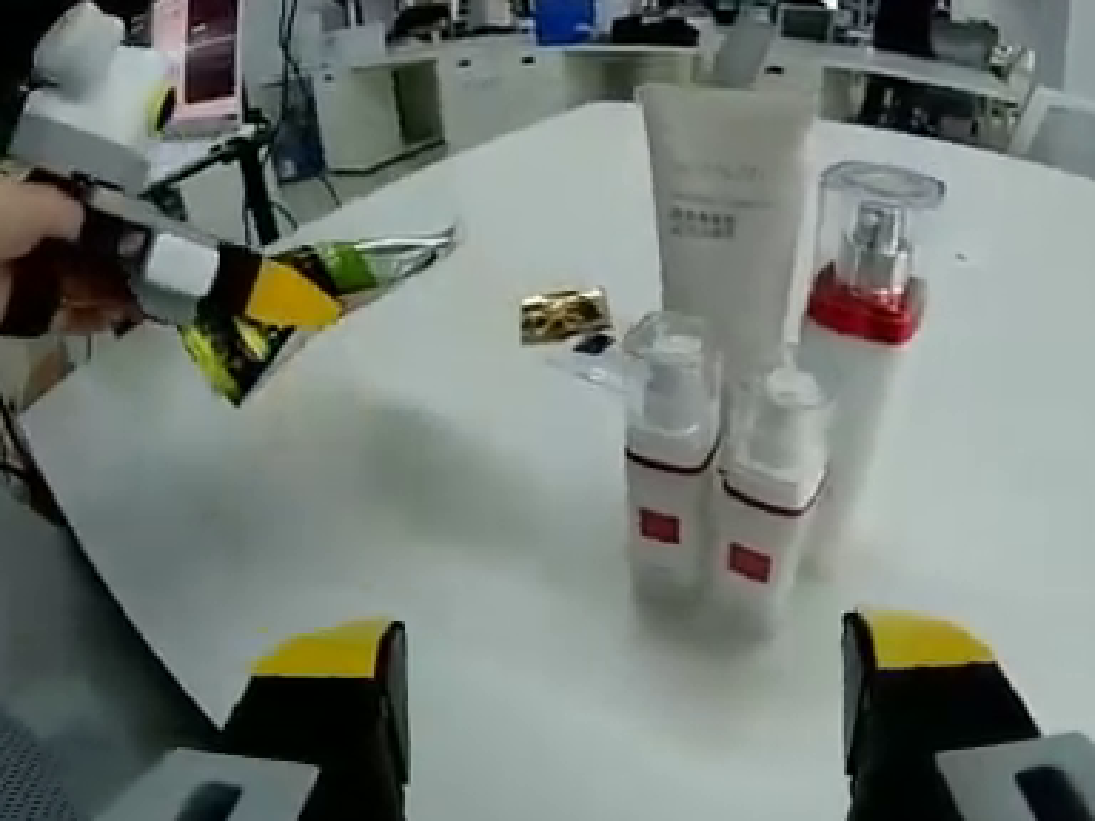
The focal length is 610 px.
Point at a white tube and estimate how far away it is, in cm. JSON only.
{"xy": [731, 172], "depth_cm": 19.4}
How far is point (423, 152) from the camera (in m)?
3.65
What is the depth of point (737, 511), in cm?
18.5
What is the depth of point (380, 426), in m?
0.34
